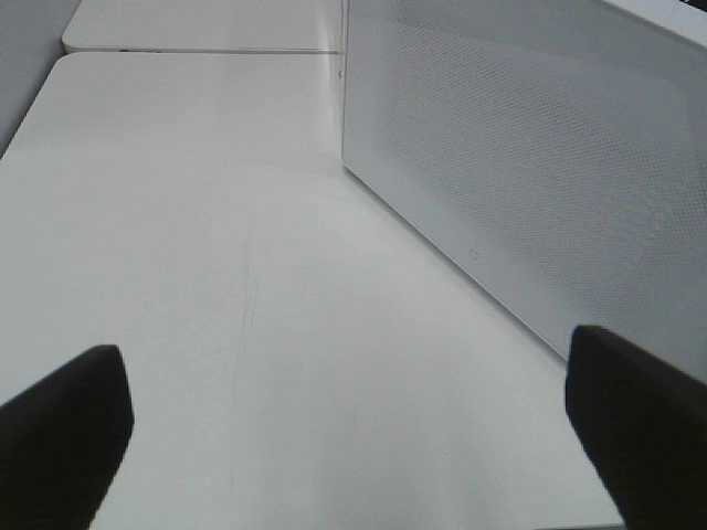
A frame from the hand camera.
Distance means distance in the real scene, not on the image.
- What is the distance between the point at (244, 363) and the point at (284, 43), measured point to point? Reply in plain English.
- Straight-line distance, the point at (244, 363) to the point at (284, 43): 48.0 cm.
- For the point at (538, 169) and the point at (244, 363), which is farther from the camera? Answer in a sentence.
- Given the point at (538, 169) and the point at (244, 363), the farther one from the lens is the point at (244, 363).
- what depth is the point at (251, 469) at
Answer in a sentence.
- The point at (251, 469) has a depth from the camera of 35.8 cm.
